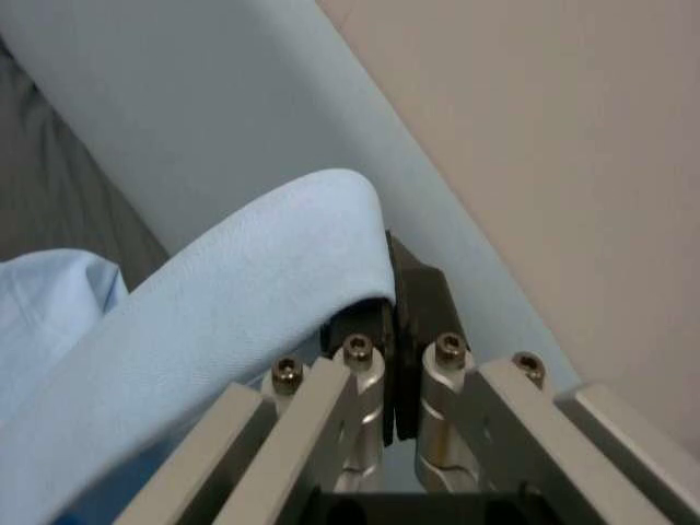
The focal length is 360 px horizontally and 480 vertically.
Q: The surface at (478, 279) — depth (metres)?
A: 0.480
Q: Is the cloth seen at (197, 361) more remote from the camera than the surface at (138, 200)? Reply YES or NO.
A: NO.
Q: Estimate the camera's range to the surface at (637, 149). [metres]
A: 0.420
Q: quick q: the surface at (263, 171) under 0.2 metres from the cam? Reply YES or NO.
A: NO.
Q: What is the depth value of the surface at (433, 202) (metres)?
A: 0.484
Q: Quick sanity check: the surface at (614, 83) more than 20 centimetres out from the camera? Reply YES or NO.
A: YES.
